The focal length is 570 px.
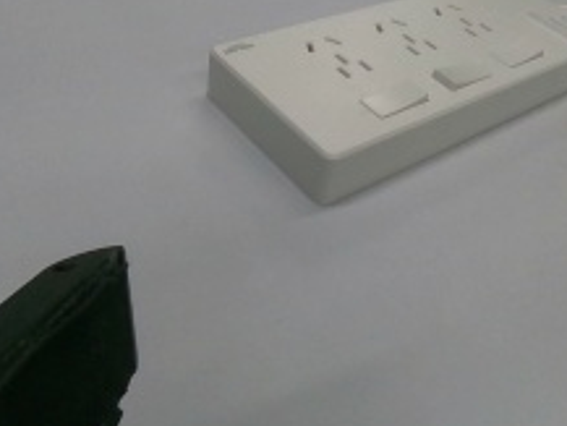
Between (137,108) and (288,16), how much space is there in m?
0.121

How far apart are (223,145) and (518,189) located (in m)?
0.131

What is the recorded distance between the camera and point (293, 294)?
0.636ft

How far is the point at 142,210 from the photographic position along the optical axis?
0.214 metres

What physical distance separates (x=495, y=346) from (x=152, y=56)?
8.20 inches

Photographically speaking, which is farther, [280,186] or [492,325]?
[280,186]

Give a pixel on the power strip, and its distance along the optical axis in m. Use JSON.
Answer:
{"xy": [408, 69], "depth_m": 0.257}

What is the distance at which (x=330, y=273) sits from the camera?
202mm

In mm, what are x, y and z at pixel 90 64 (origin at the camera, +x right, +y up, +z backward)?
(-91, 70, -276)

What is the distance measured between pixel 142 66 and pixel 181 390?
17.1 cm

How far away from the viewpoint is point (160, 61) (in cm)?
28.4

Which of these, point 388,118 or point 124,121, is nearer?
point 388,118

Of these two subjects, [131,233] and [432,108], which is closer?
[131,233]

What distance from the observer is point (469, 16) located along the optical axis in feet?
0.996

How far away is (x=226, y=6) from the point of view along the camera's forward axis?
33.1 cm

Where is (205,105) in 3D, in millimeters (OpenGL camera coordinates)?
(-35, 48, -263)

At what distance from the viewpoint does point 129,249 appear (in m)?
0.201

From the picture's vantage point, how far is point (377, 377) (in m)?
0.174
